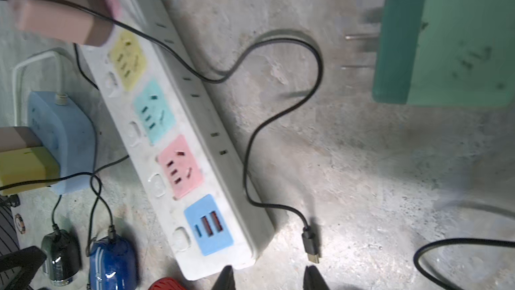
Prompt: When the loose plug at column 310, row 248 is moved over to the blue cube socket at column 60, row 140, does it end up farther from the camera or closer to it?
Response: farther

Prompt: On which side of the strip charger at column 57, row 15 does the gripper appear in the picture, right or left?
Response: right

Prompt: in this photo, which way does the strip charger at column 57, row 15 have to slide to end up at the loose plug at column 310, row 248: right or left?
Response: right

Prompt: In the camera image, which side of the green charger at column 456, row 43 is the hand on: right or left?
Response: left

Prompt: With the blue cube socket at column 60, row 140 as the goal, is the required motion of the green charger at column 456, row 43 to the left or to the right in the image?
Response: left

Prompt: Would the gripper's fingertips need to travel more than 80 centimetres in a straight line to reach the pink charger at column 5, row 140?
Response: no

